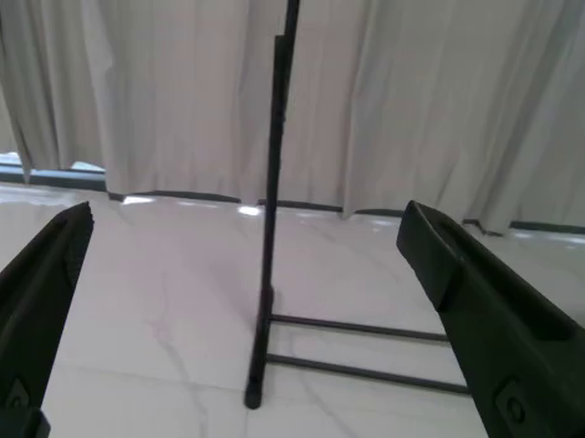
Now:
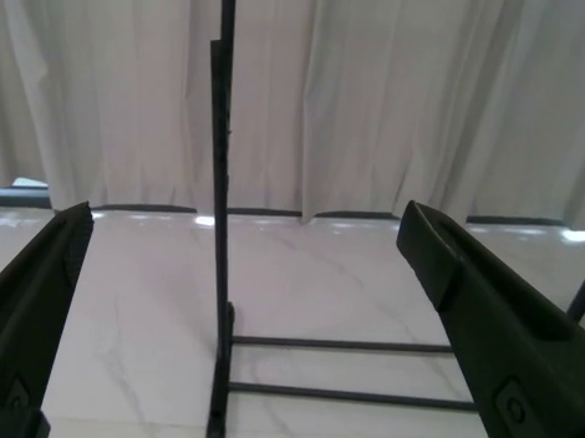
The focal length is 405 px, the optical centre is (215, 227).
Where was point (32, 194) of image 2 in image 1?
[89, 177]
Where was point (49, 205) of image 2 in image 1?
[104, 189]
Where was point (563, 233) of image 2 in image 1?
out of view
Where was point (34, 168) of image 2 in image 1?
[93, 153]
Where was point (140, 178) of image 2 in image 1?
[189, 167]
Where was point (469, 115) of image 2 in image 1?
[519, 119]
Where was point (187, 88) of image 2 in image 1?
[240, 84]
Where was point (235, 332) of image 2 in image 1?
[275, 312]
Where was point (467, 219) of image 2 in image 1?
[510, 224]
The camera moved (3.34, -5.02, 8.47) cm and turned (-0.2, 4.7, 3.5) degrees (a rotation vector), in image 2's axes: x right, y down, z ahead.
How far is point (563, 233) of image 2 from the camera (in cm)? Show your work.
In image 1: out of view, so can't triangulate
Estimated depth ~ 151.3 cm
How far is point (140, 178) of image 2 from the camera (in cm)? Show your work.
In image 1: (189, 167)
Lens distortion: small
With the camera's turn undone = (189, 167) rotated by (0.2, -4.7, -3.5) degrees = (152, 168)
Disparity in x = 152 - 140 = 12 px
Pixels from centre = 152 - 215 = -63 px
Depth = (focal length * move right - pixels from centre * move ahead) / disparity = (405 * 3.34 - (-63) * 8.47) / 12 = (1352.7 - (-533.61)) / 12 = 1886.31 / 12 = 157.2 cm
